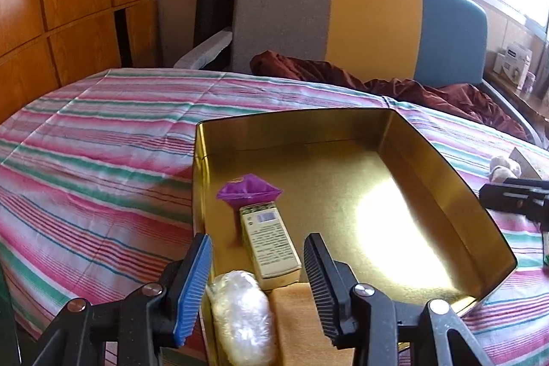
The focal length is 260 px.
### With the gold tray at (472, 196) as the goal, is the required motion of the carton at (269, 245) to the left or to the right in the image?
Right

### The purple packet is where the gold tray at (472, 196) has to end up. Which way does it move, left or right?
Left

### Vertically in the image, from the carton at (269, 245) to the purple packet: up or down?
Up

